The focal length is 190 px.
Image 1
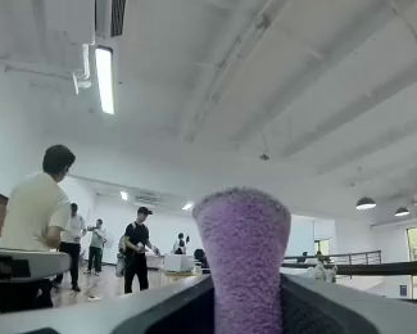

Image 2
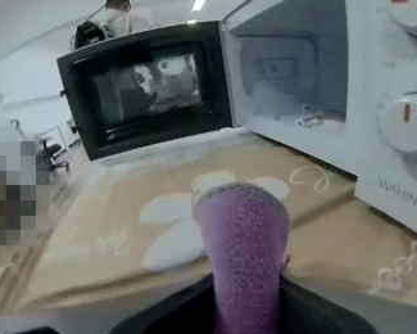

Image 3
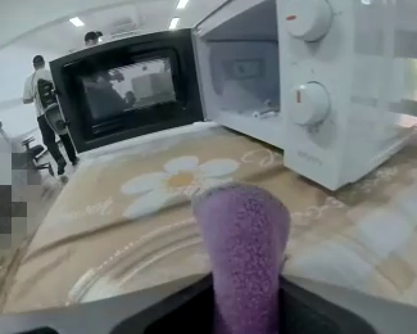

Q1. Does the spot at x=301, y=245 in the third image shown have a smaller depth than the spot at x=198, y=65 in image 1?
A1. yes

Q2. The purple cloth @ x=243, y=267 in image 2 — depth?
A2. 0.08 m

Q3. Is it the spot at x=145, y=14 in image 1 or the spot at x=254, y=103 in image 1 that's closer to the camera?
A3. the spot at x=145, y=14 in image 1

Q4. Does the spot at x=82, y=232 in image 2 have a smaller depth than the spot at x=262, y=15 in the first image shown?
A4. yes

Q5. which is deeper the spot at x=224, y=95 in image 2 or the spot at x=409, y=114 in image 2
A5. the spot at x=224, y=95 in image 2

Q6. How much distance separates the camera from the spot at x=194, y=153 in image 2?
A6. 0.37 m

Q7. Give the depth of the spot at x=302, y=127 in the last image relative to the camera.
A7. 0.18 m

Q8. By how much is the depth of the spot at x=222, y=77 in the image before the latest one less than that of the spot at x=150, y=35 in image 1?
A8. 1.84 m

